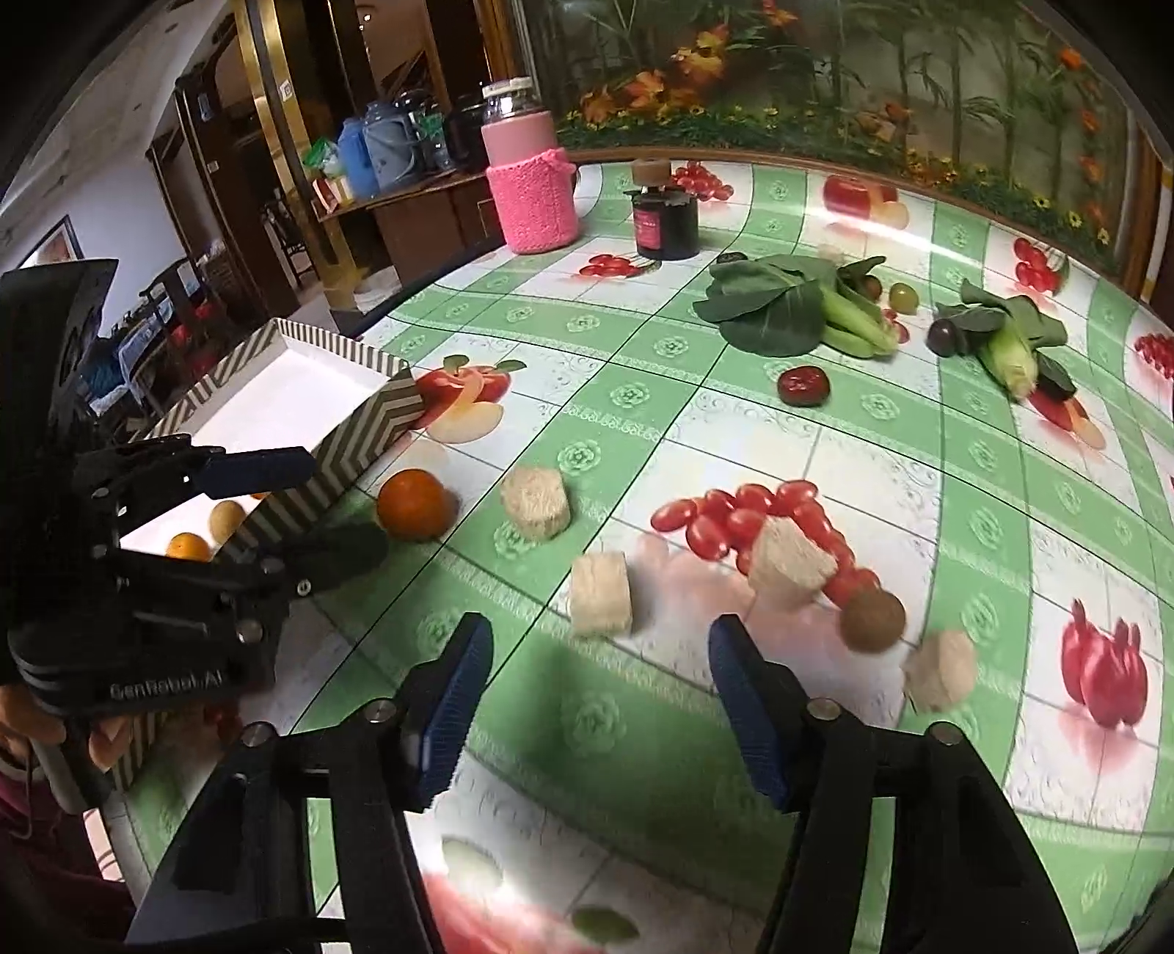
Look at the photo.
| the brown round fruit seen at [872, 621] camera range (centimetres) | 12.4 |
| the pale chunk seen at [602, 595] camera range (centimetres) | 13.7 |
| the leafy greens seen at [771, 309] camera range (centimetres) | 24.0 |
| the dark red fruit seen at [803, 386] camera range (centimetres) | 20.2 |
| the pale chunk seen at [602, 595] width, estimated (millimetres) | 20 |
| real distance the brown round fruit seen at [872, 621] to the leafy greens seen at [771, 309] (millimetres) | 194 |
